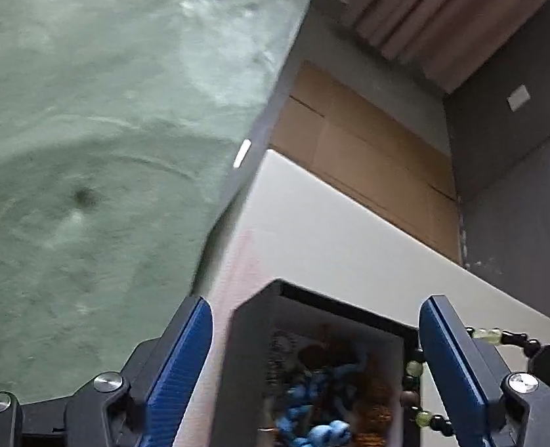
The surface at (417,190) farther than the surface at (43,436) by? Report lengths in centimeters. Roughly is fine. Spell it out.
One hundred fourteen centimetres
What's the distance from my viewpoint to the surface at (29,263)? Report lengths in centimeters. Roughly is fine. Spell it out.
Twenty centimetres
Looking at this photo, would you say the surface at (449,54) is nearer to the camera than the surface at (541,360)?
No
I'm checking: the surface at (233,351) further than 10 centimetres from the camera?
Yes
